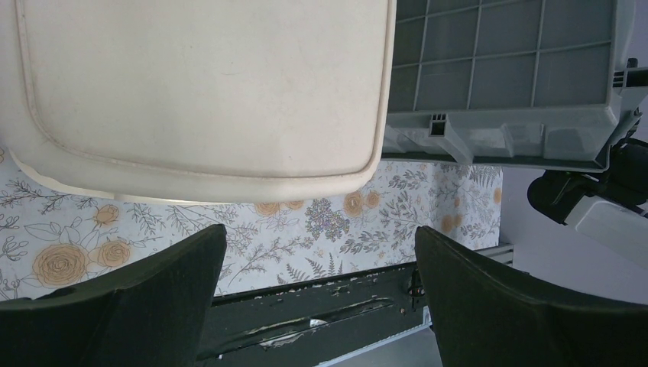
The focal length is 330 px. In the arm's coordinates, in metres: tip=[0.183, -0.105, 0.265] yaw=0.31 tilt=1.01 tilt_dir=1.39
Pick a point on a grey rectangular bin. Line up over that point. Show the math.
Grey rectangular bin: pixel (516, 91)
Going straight down, the gripper lands at: (257, 214)
Offset right in the picture ≈ 0.221 m
Offset up in the picture ≈ 0.100 m
Picture right, in the arm's axes = (cos(yaw), sin(yaw)) = (cos(0.31), sin(0.31)) = (0.952, 0.305)
Picture up, in the arm's axes = (-sin(yaw), cos(yaw)) = (-0.305, 0.952)
Move = offset right × picture right + offset up × picture up = 0.221 × (0.952, 0.305) + 0.100 × (-0.305, 0.952) = (0.180, 0.163) m
Goal = tip + move = (0.183, -0.105) + (0.180, 0.163) = (0.363, 0.058) m
Distance to move = √(0.180² + 0.163²) = 0.243 m
Lined up to begin with (within 0.02 m)? 0.243 ≥ 0.02, so no
